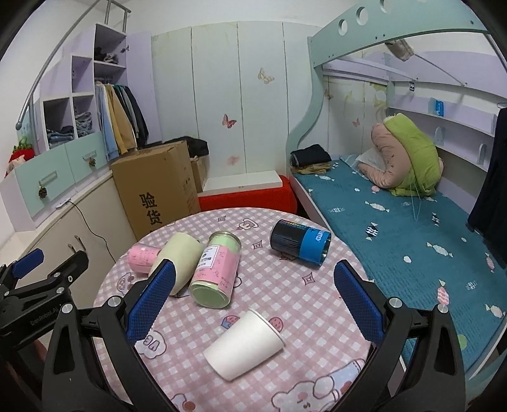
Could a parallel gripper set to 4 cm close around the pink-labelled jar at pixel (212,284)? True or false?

false

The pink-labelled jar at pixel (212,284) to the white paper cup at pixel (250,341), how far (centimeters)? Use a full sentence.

The straight-line distance between the pink-labelled jar at pixel (212,284) and the white paper cup at pixel (250,341) is 11 cm.

